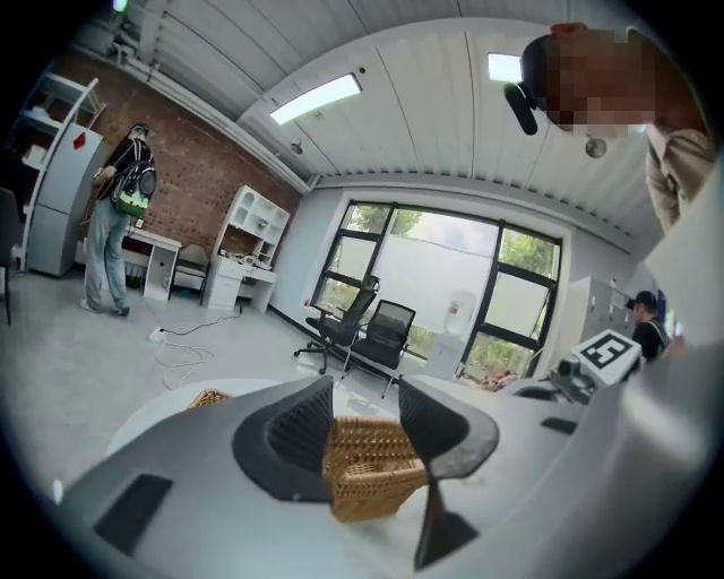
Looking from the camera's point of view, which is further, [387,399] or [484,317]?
[484,317]

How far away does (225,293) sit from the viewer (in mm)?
2082

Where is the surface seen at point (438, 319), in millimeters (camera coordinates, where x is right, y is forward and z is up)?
(1013, 2218, -385)

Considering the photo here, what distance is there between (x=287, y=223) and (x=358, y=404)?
349.6 centimetres

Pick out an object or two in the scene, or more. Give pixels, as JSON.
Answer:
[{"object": "grey cabinet", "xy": [51, 205]}]

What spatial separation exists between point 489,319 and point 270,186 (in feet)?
13.742

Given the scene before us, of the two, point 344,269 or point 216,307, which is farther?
point 344,269

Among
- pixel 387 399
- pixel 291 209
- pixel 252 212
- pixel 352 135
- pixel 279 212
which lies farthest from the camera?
pixel 291 209

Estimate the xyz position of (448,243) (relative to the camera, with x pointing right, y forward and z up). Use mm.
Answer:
(1234, 2311, 701)

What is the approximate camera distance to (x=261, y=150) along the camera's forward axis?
2009 mm

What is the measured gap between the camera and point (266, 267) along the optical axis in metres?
2.661

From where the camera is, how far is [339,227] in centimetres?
309.1

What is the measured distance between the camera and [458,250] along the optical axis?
2.234 meters

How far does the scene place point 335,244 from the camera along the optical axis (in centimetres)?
308.1

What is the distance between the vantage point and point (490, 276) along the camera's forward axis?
193.5 centimetres

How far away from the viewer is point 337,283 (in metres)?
3.013

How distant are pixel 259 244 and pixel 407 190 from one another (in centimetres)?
265.8

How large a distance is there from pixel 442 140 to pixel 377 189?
4.196 ft
